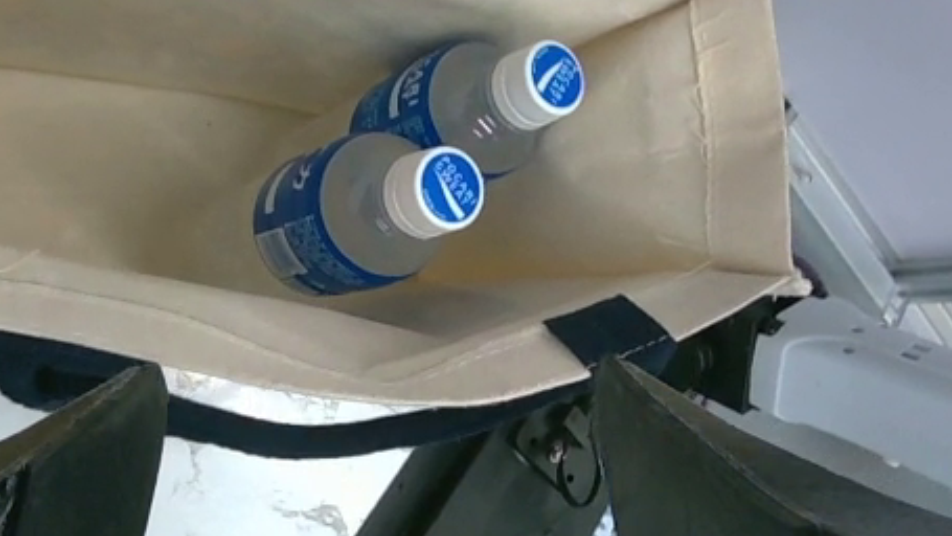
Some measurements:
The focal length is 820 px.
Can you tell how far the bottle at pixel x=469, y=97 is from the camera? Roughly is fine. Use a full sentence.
The distance from the camera to the bottle at pixel x=469, y=97 is 34 centimeters.
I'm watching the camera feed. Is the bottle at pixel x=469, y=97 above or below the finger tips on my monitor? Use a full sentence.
The bottle at pixel x=469, y=97 appears above the finger tips in the image.
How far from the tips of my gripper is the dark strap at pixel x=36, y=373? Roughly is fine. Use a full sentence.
The gap between the jaw tips and the dark strap at pixel x=36, y=373 is about 8 centimeters.
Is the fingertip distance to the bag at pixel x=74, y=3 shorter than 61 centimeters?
yes
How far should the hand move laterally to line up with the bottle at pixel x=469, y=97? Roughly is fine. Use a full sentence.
Taken left-right from the claw, the bottle at pixel x=469, y=97 is located 4 centimeters to the right.
